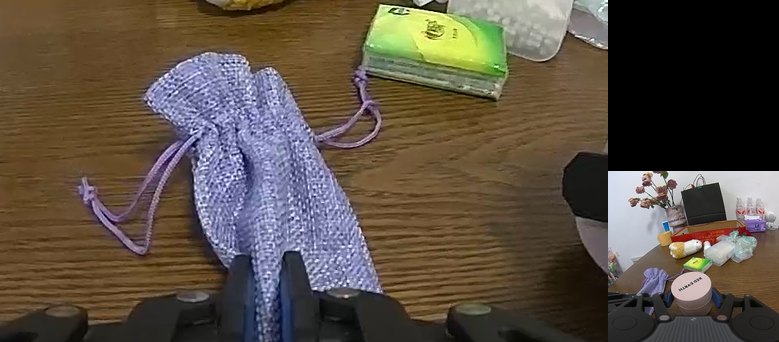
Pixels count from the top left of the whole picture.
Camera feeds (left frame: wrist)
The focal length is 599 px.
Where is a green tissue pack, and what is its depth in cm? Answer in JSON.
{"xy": [436, 50], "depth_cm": 26.1}
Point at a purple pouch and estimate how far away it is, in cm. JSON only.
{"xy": [266, 176], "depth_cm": 17.2}
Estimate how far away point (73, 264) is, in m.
0.186
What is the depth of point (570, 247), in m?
0.191
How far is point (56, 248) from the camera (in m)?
0.191
